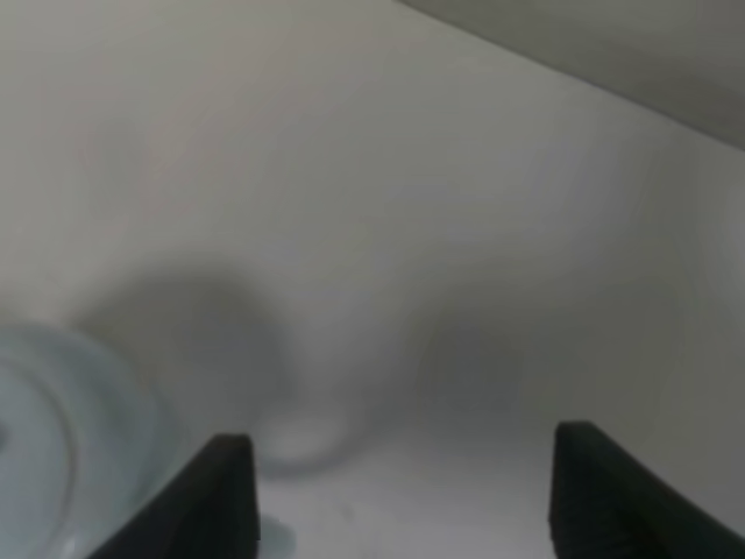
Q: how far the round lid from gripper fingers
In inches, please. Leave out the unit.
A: 5.0
